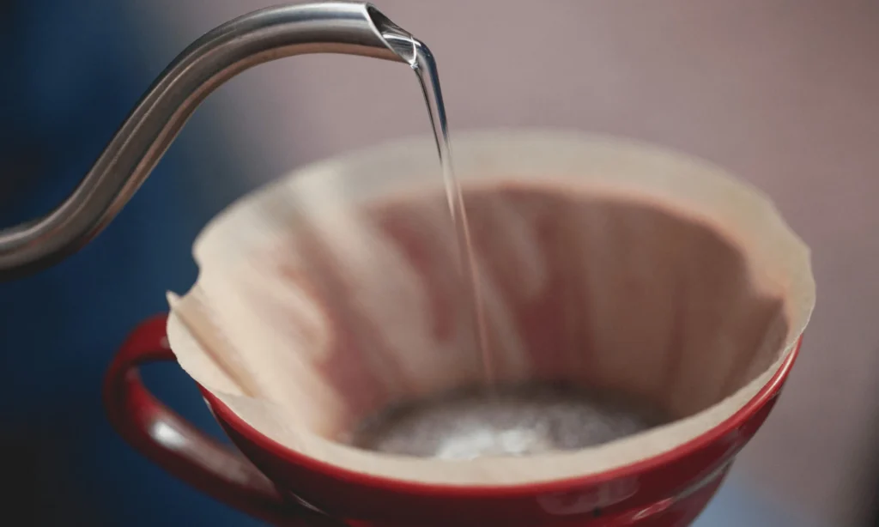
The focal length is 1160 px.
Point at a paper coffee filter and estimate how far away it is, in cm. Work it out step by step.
Pixel: (546, 275)
Opposite edges: (172, 310), (809, 275)
Apparent span = √((809 − 172)² + (310 − 275)²) = 638 px
Actual span ≈ 12.0 cm
Depth = focal length × actual span / apparent span = 1160 × 12.0 / 638 = 21.8 cm
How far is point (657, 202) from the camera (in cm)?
21.2
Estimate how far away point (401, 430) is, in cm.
22.7
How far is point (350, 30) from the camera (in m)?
0.16
